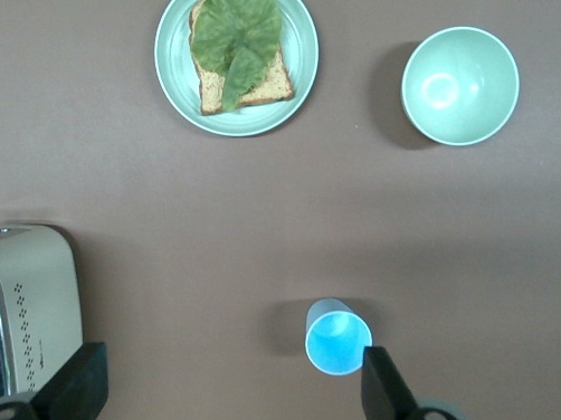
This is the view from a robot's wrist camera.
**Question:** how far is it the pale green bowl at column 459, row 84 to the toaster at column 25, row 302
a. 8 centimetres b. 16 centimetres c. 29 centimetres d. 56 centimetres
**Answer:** d

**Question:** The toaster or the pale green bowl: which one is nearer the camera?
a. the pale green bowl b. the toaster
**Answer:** b

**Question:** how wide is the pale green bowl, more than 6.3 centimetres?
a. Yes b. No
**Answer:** a

